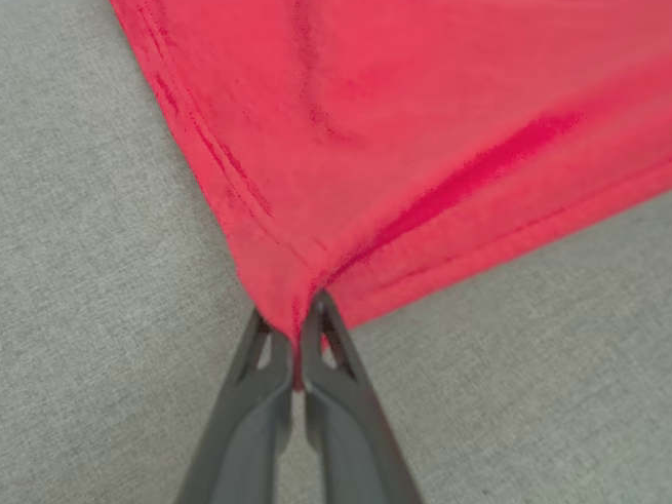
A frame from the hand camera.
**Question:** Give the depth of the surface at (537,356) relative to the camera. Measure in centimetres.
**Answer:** Estimated at 20.6 cm.

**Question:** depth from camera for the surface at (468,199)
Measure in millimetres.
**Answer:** About 189 mm.

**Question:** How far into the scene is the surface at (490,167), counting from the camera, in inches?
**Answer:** Close to 7.6 in.

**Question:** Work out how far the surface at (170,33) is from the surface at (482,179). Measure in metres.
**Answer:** approx 0.164 m

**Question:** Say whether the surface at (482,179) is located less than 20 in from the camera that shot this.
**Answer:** Yep.

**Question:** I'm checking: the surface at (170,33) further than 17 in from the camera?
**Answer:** Nope.

